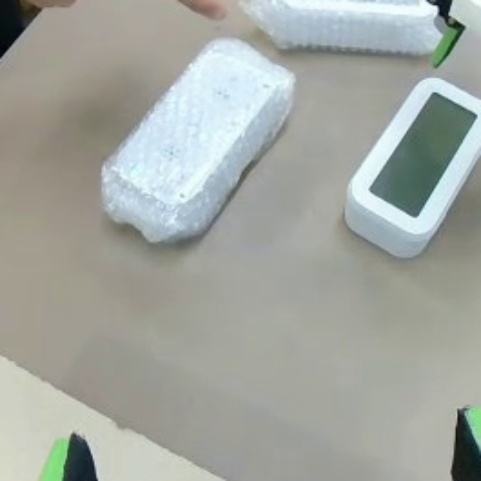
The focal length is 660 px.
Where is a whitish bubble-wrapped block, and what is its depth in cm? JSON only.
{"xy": [175, 173], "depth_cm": 47.1}
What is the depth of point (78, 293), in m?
0.492
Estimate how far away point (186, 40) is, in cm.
58.5
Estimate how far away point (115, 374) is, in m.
0.466
